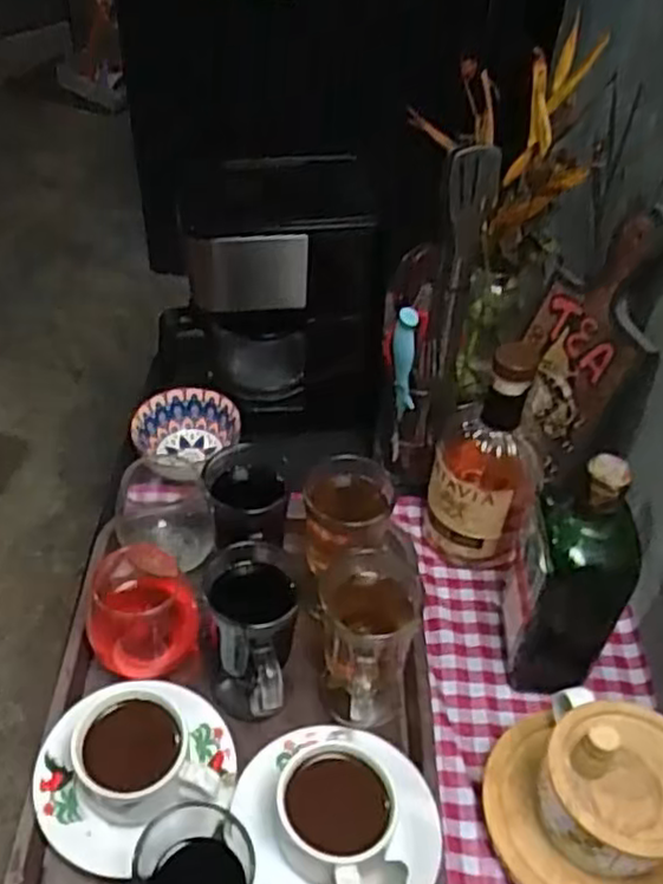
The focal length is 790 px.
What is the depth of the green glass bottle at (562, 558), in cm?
58.3
